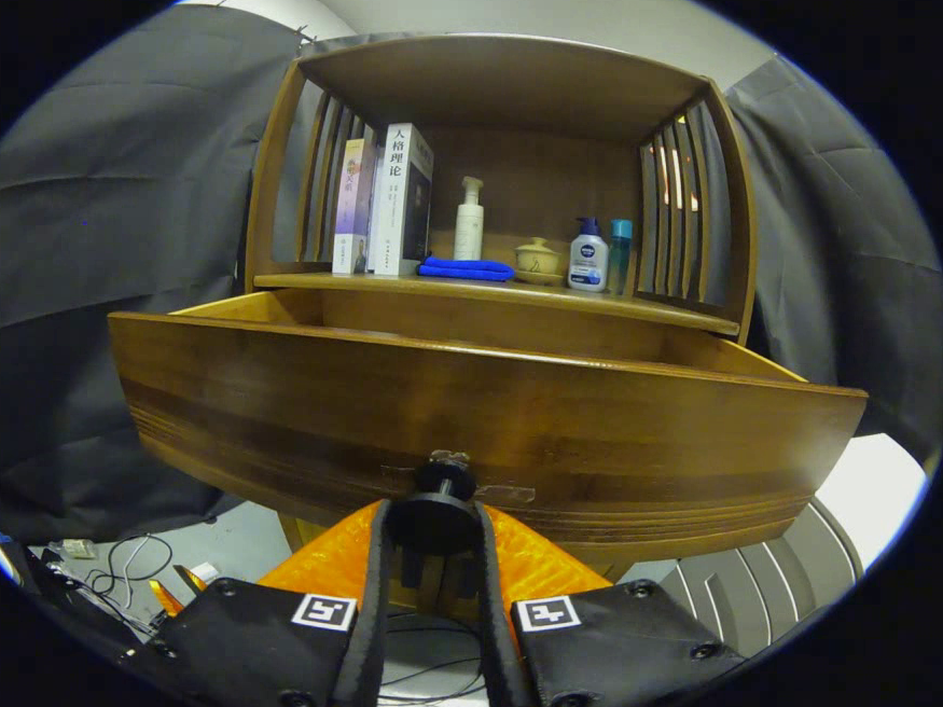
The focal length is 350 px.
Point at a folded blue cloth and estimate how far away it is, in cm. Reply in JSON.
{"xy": [466, 269], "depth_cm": 48.2}
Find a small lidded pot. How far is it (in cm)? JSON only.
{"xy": [537, 258], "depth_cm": 50.1}
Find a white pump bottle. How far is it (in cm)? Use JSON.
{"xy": [469, 220], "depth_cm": 51.6}
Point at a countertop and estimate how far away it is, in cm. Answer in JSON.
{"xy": [669, 309], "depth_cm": 29.4}
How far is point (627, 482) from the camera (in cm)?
15.0
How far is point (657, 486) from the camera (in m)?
0.149
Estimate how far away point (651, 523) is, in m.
0.157
